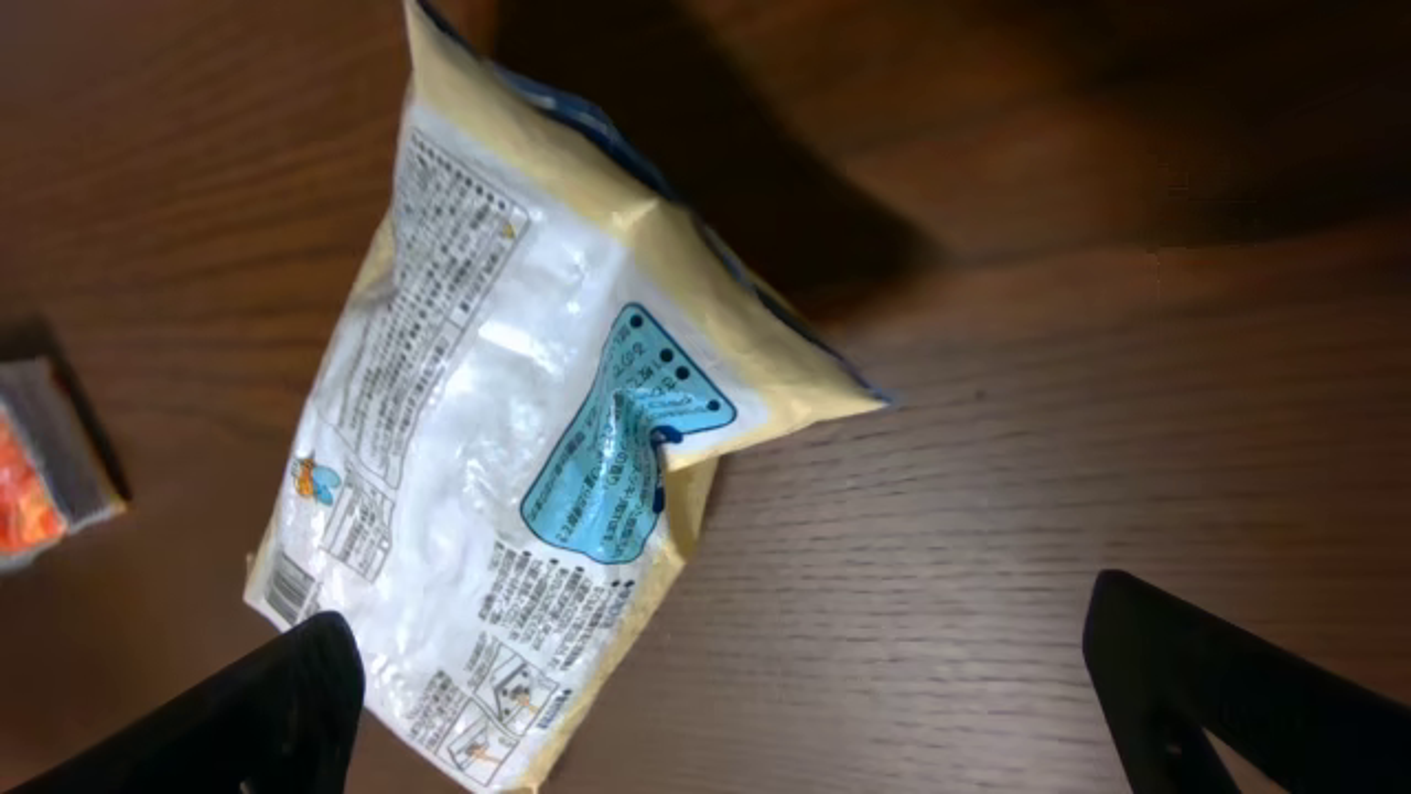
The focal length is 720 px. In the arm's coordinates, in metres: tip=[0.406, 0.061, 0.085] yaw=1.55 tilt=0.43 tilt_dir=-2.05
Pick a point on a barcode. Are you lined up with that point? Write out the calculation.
Barcode: at (292, 583)
Going straight down, the gripper lands at: (842, 450)
Gap right in the picture: about -0.156 m
Gap up in the picture: about -0.051 m
Picture right, in the arm's axes = (cos(yaw), sin(yaw)) = (cos(1.55), sin(1.55)) = (0.021, 1.000)
Picture up, in the arm's axes = (-sin(yaw), cos(yaw)) = (-1.000, 0.021)
Move = gap right * picture right + gap up * picture up = -0.156 * (0.021, 1.000) + (-0.051) * (-1.000, 0.021) = (0.048, -0.157) m
Target = tip + move = (0.406, 0.061) + (0.048, -0.157) = (0.454, -0.096) m
Distance to move = sqrt(0.048^2 + (-0.157)^2) = 0.164 m
Lined up (within 0.02 m)? 0.164 >= 0.02, so no
